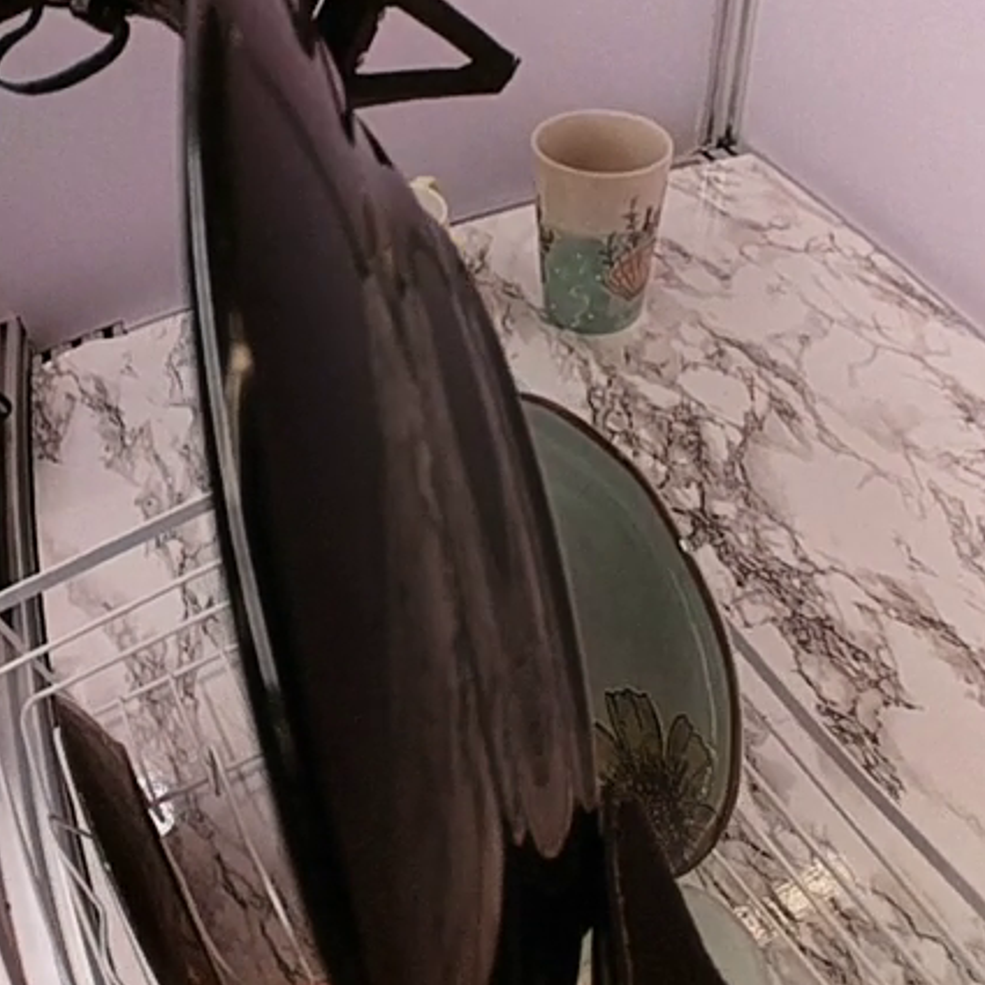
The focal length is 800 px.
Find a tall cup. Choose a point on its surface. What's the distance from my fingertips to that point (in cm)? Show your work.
Where the fingertips would meet: pixel (530, 840), depth ≈ 9.4 cm
Tall cup: pixel (619, 230), depth ≈ 49.8 cm
Ahead = object depth - fingertip depth = 49.8 - 9.4 = 40.4 cm
Right of the fingertips ≈ 6.1 cm
Down from the fingertips ≈ -18.3 cm
Straight-line distance = √(ahead² + right² + down²) = √(40.4² + 6.1² + (-18.3)²) = 44.8 cm
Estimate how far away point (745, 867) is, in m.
0.327
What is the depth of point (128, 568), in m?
0.436
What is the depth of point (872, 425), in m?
0.512
